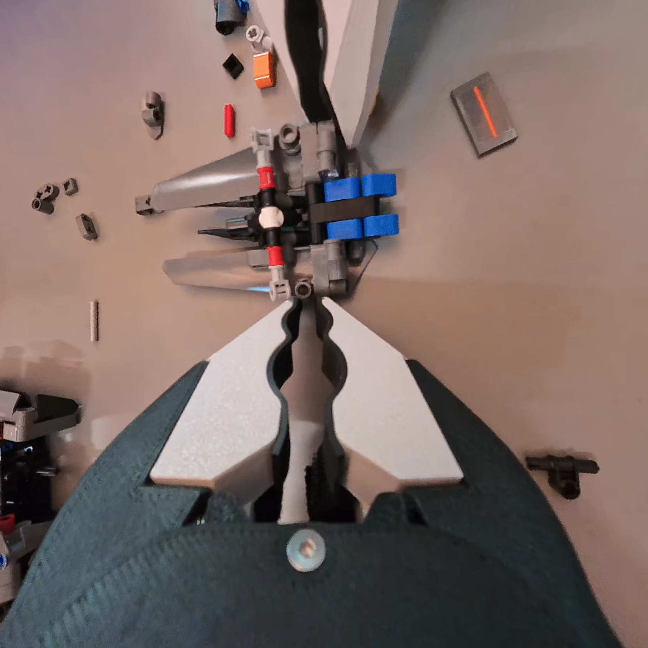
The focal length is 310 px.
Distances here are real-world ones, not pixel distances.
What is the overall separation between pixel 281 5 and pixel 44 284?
0.199 meters

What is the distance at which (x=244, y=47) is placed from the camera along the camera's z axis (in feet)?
0.550

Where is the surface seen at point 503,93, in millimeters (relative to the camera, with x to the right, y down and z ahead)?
(77, -99, 142)

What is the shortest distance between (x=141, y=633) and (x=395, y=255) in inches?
5.67

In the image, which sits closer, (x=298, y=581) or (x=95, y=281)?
(x=298, y=581)

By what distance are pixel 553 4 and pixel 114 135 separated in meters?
0.225

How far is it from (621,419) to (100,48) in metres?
0.328

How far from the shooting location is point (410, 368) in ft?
0.304

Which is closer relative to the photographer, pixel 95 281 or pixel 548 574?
pixel 548 574

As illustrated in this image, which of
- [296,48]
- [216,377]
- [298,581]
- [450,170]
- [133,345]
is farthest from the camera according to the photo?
[133,345]

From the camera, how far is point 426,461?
67 millimetres

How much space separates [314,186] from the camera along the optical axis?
13.6 cm

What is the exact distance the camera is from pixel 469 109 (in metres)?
0.142

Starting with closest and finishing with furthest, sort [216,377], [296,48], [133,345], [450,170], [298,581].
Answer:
[298,581], [216,377], [296,48], [450,170], [133,345]

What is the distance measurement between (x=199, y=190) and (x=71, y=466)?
0.183 m

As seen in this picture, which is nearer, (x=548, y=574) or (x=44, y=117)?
(x=548, y=574)

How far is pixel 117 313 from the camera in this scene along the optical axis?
0.587 ft

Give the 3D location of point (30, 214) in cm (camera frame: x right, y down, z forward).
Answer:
(-18.8, -6.9, 19.4)

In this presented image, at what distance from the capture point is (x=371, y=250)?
0.151 meters

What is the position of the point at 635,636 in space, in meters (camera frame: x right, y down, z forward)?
(0.123, 0.124, 0.126)

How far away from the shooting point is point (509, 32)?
0.143m

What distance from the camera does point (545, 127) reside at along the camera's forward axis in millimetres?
139

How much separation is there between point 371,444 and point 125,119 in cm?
22.3
